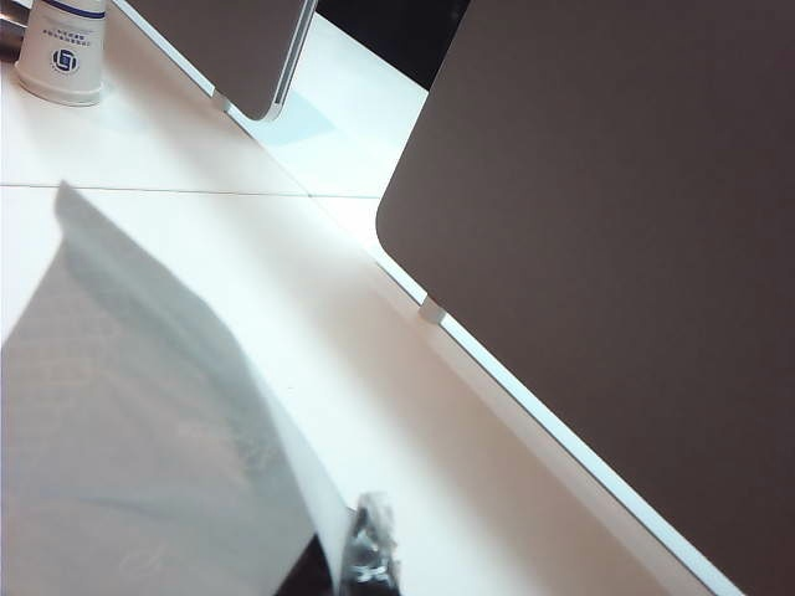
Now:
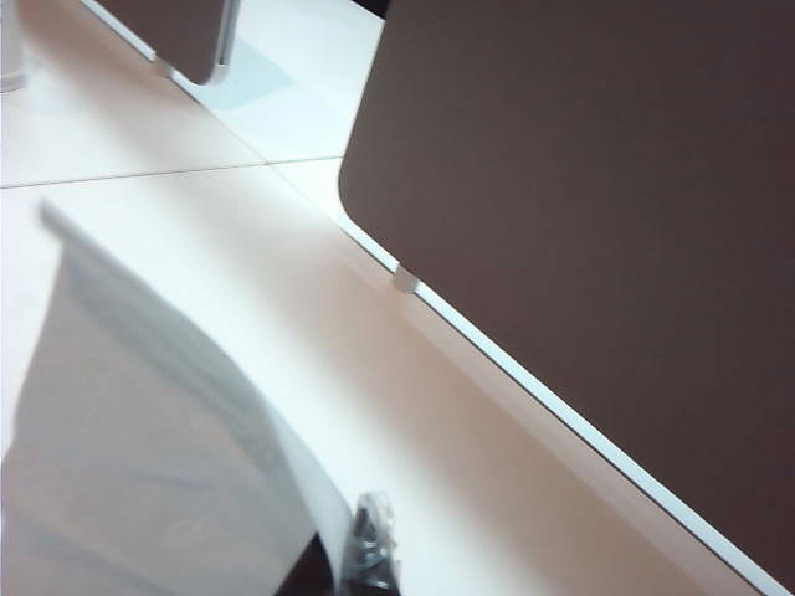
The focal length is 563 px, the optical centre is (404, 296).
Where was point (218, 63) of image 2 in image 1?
[273, 102]
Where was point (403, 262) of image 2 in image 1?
[430, 292]
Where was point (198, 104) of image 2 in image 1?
[250, 138]
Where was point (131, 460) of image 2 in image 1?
[171, 433]
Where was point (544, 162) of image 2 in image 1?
[574, 205]
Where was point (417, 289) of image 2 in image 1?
[443, 321]
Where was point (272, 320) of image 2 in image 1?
[306, 331]
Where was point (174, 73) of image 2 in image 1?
[231, 108]
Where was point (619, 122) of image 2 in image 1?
[646, 172]
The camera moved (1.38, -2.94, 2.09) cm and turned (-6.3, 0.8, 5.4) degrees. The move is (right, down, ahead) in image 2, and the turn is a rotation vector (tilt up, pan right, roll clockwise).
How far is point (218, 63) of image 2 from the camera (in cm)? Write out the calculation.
In image 1: (273, 102)
Lens distortion: small
Corrected for the turn = (273, 102) rotated by (6.3, -0.8, -5.4) degrees = (237, 43)
Shift in y = 43 - 63 = -20 px
Pixels from centre = 43 - 296 = -253 px
Depth = (focal length * move down - pixels from centre * move ahead) / shift = (563 * (-2.94) - (-253) * 2.09) / (-20) = (-1655.22 - (-528.77)) / (-20) = -1126.45 / (-20) = 56.3 cm
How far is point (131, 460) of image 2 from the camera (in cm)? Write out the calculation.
In image 1: (171, 433)
Lens distortion: small
Corrected for the turn = (171, 433) rotated by (6.3, -0.8, -5.4) degrees = (178, 391)
Shift in y = 391 - 460 = -69 px
Pixels from centre = 391 - 296 = 95 px
Depth = (focal length * move down - pixels from centre * move ahead) / shift = (563 * (-2.94) - 95 * 2.09) / (-69) = (-1655.22 - 198.55) / (-69) = -1853.77 / (-69) = 26.9 cm
